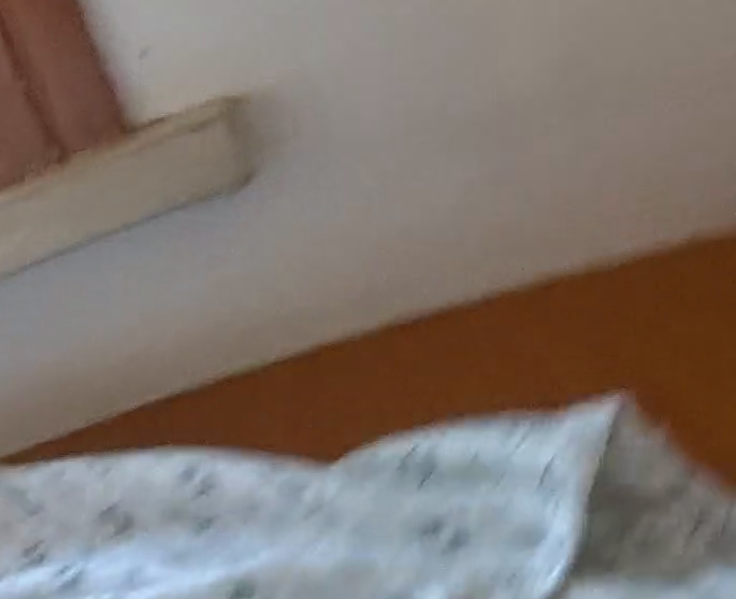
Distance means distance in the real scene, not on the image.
straight-line distance pixel 163,307 to pixel 419,104	12.9 cm.
pixel 215,5 distance to camera	28.0 cm.
pixel 376,346 depth estimate	32.0 cm.
direct distance pixel 309,122–pixel 376,346	9.2 cm.
pixel 227,395 observed depth	31.9 cm.
depth to pixel 421,31	29.7 cm.
pixel 309,122 distance from viewpoint	30.2 cm.
pixel 421,31–pixel 227,395 distance	16.2 cm.
